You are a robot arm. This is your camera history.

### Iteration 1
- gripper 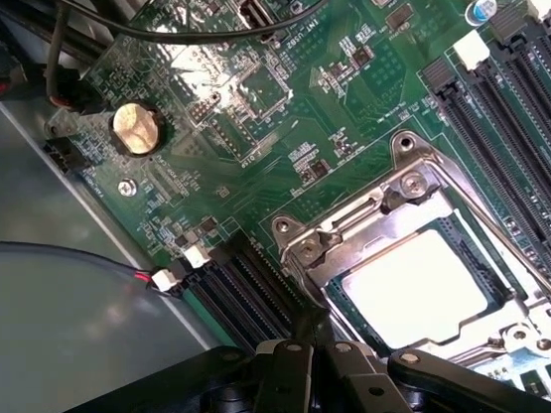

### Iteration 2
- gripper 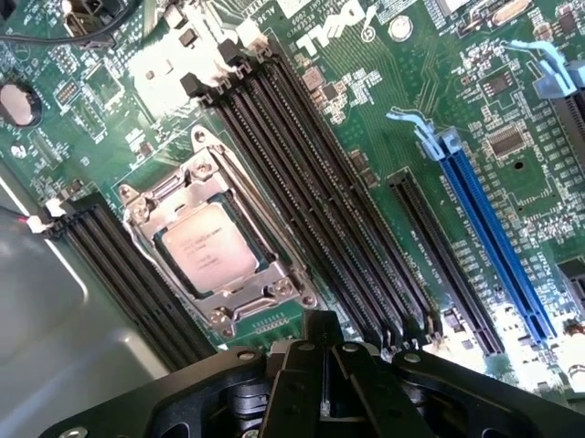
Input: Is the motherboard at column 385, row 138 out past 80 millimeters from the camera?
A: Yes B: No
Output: A: Yes
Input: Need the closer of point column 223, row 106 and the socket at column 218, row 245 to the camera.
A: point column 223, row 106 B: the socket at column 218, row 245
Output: A: point column 223, row 106
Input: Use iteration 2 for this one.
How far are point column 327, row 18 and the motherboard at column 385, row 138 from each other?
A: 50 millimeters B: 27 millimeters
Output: A: 50 millimeters
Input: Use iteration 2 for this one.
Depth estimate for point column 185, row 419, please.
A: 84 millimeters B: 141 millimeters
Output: A: 84 millimeters
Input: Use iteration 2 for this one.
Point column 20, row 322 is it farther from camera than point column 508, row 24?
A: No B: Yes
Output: B: Yes
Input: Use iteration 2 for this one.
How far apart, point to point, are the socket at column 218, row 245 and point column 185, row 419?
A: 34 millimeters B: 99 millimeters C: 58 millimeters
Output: B: 99 millimeters
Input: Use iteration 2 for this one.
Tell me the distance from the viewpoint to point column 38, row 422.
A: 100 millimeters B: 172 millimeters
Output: B: 172 millimeters
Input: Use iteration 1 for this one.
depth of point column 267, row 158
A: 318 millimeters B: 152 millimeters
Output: B: 152 millimeters
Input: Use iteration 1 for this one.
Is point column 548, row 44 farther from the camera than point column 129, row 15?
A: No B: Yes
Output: A: No
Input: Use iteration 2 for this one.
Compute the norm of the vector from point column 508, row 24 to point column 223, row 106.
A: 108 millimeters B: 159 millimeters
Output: A: 108 millimeters
